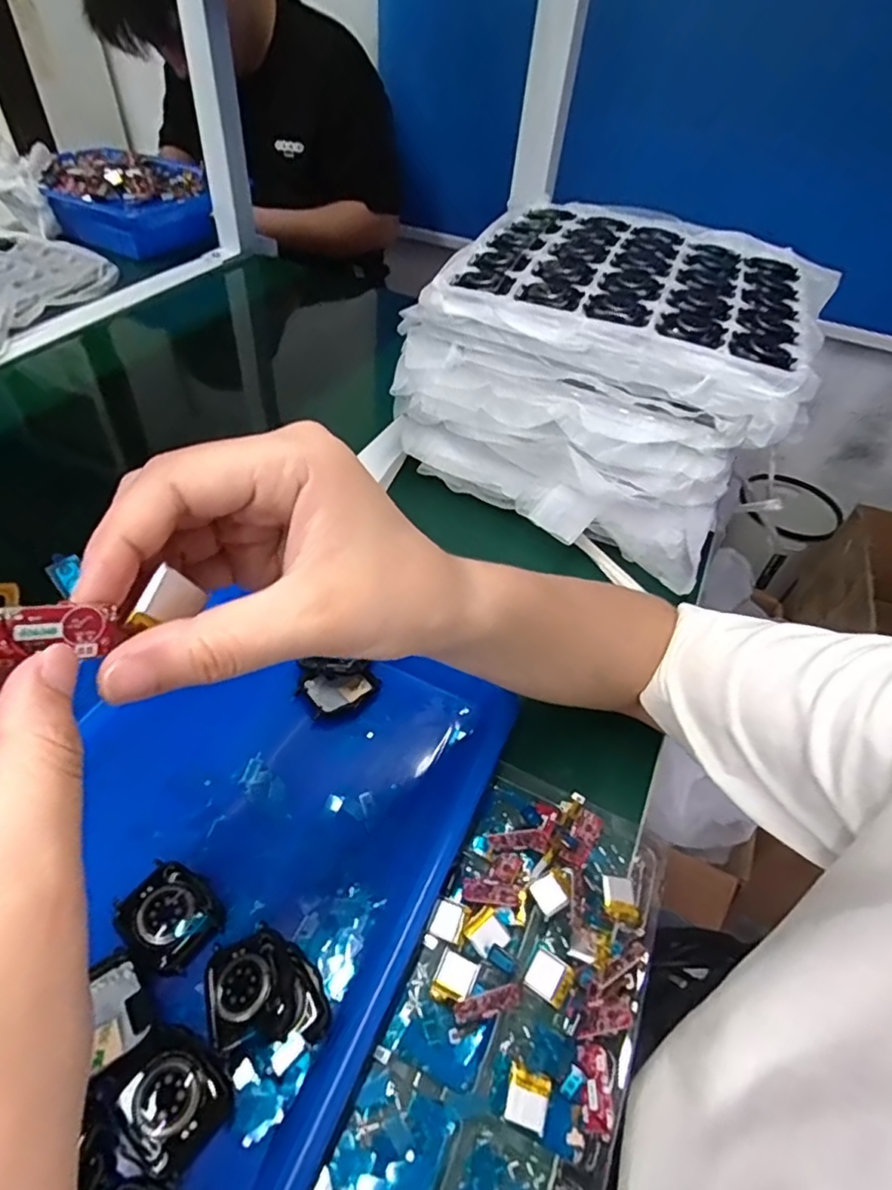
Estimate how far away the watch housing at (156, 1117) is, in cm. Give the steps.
Edges: (156, 1024), (156, 1189)
Actual span ~ 6.7 cm
Span in the image = 1189 - 1024 = 165 px
Focal length ~ 600 px
Distance = focal length * actual span / span in the image = 600 * 6.7 / 165 = 24.4 cm
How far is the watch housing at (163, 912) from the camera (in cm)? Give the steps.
Edges: (208, 881), (131, 959)
Actual span ~ 5.2 cm
Span in the image = sqrt((208 - 131)**2 + (959 - 881)**2) = 110 px
Distance = focal length * actual span / span in the image = 600 * 5.2 / 110 = 28.4 cm
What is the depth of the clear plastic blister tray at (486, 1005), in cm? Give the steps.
Edges: (577, 791), (403, 1189)
Actual span ~ 19.8 cm
Span in the image = sqrt((577 - 403)**2 + (1189 - 791)**2) = 434 px
Distance = focal length * actual span / span in the image = 600 * 19.8 / 434 = 27.4 cm
